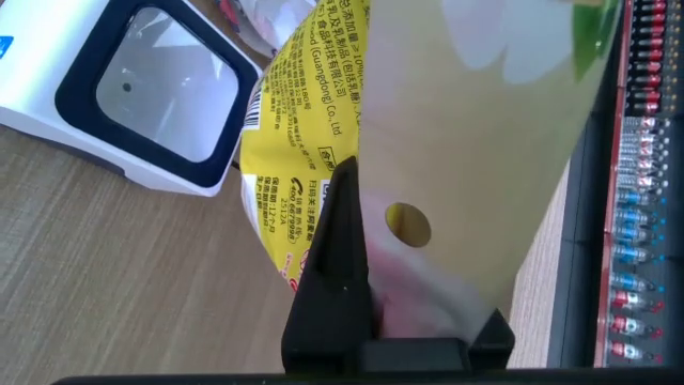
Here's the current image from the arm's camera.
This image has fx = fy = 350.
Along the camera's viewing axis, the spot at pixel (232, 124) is 22.3 cm out.
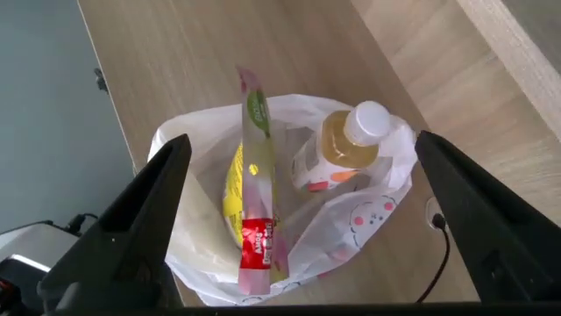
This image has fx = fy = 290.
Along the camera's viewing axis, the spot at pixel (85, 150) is 100.2 cm out.
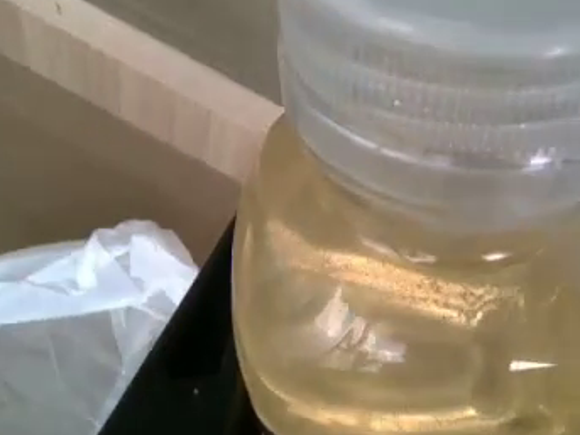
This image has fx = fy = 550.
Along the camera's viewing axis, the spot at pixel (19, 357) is 42.9 cm out.
